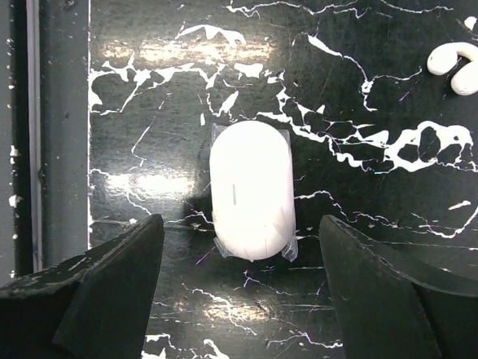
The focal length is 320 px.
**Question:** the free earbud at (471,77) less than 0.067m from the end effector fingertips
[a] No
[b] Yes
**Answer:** a

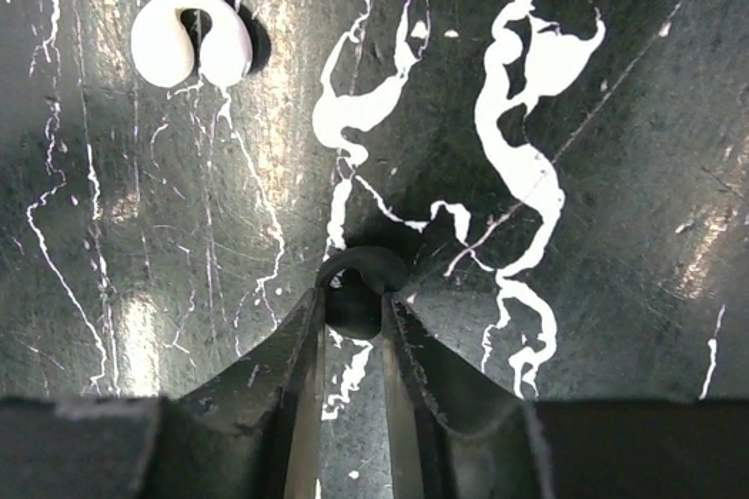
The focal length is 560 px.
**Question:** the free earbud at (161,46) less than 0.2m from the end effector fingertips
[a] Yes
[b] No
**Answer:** a

